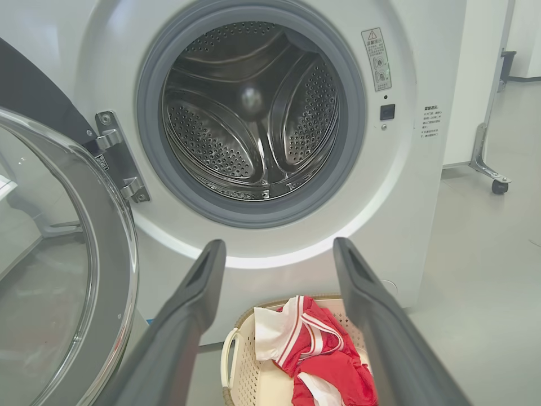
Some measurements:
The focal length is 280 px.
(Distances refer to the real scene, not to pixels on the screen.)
The distance of the spot at (301, 367) from the spot at (196, 247) is about 26 cm.
The 3D distance between the spot at (144, 250) and the spot at (245, 26) comes to 38 cm.
Measured from the camera, the spot at (301, 367) is 43 cm away.
distance from the spot at (294, 302) to the spot at (22, 92) is roughly 48 cm
From the camera's viewpoint, the closer of the spot at (245, 26) and the spot at (462, 374) is the spot at (245, 26).
From where the picture was taken, the spot at (144, 250) is about 47 cm away.
The spot at (22, 92) and the spot at (294, 302) differ in depth, and the closer of them is the spot at (22, 92).
From where the picture was taken, the spot at (196, 247) is about 48 cm away.
